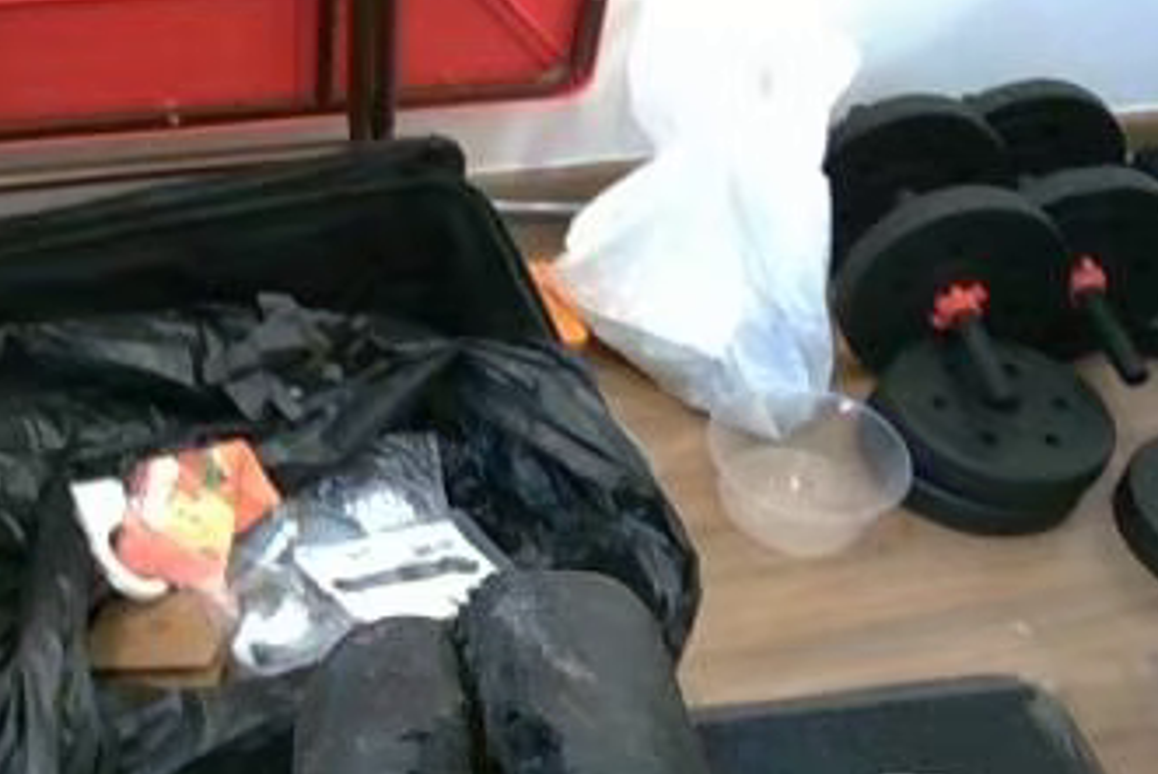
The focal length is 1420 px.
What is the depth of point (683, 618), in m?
0.877
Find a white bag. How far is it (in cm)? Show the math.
Position in the image: (690, 264)
Endpoints: (682, 396), (742, 30)
Size in the image = sqrt((742 - 682)**2 + (396 - 30)**2) = 371 px
True size ~ 33.6 cm
Depth = focal length * true size / size in the image = 1420 * 33.6 / 371 = 128.6 cm
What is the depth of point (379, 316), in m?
1.030
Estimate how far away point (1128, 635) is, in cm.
112.5
